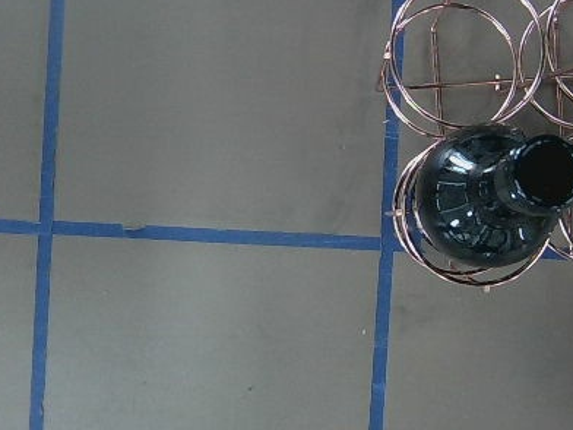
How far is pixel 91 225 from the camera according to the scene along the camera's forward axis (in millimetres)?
500

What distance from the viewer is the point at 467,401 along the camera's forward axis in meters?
0.476

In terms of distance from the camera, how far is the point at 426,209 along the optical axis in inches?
12.72

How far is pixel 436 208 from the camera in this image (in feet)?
1.040

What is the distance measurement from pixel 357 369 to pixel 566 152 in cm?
29.6

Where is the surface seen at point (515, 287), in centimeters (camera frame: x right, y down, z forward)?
(16.4, 5.2, 47.0)

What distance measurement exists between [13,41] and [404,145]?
0.286m

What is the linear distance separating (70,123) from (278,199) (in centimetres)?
15.6

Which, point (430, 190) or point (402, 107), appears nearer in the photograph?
point (430, 190)

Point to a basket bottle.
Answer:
[496,196]

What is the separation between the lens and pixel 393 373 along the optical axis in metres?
0.480

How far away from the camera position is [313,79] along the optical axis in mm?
482

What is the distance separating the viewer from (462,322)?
1.557 ft

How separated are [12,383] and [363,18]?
1.189ft

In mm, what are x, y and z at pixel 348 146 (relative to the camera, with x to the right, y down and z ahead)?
(44, -49, 480)

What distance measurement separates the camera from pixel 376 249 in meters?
0.480

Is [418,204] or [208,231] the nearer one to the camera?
[418,204]

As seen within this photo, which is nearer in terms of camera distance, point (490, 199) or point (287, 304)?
point (490, 199)
